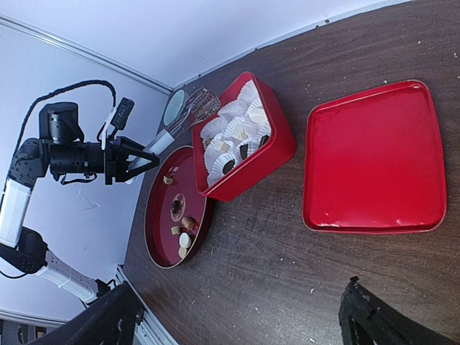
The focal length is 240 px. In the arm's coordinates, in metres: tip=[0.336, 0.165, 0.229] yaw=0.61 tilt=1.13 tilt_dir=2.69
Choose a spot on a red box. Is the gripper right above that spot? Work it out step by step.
Red box: pixel (278, 150)
Going straight down, the gripper lands at: (376, 281)
Offset right in the picture ≈ -0.092 m
Offset up in the picture ≈ 0.197 m
Picture right, in the arm's axes = (cos(yaw), sin(yaw)) = (cos(0.61), sin(0.61)) = (0.820, 0.573)
Picture up, in the arm's axes = (-sin(yaw), cos(yaw)) = (-0.573, 0.820)
Move = offset right · picture right + offset up · picture up = -0.092 · (0.820, 0.573) + 0.197 · (-0.573, 0.820) = (-0.188, 0.109) m
Goal = tip + move = (0.336, 0.165) + (-0.188, 0.109) = (0.148, 0.274) m
Distance to move = √((-0.188)² + 0.109²) = 0.217 m
Lined up (within 0.02 m)? 0.217 ≥ 0.02, so no
